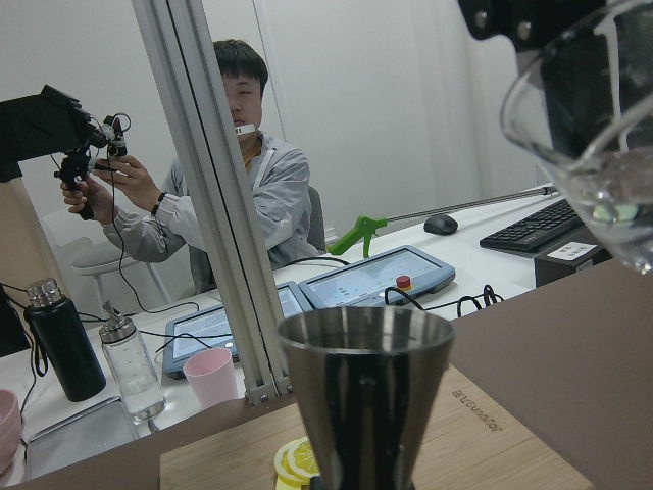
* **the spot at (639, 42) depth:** 18.0 cm
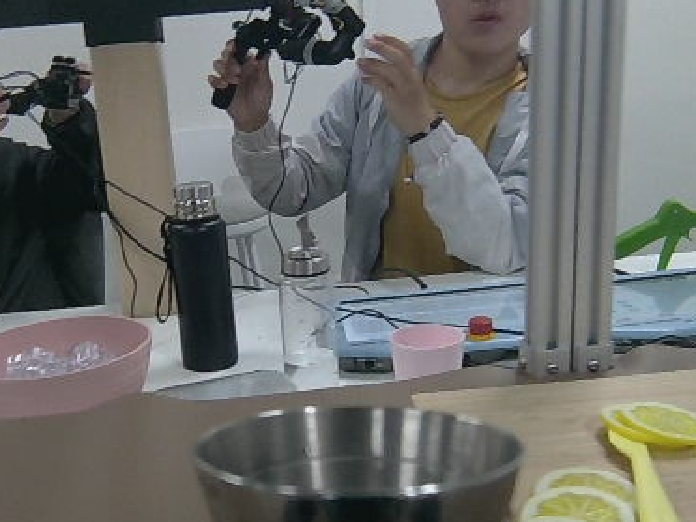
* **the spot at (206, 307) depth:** 102.9 cm
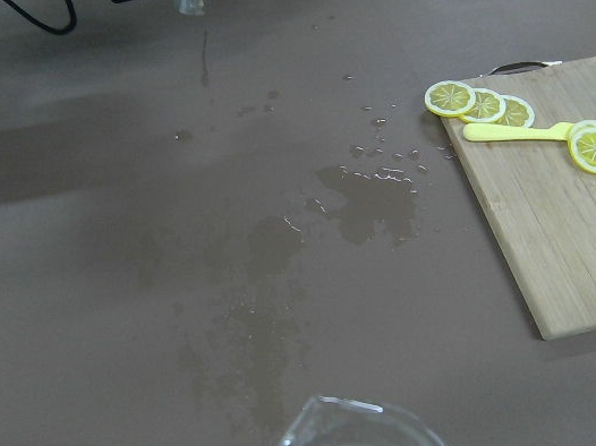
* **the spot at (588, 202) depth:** 53.7 cm
